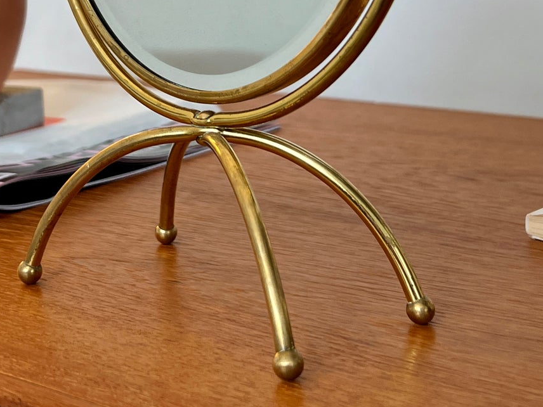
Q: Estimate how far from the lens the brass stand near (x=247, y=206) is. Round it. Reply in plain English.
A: The brass stand near (x=247, y=206) has a depth from the camera of 0.52 metres.
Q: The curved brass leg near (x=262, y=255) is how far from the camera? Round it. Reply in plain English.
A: The curved brass leg near (x=262, y=255) is at a depth of 0.51 metres.
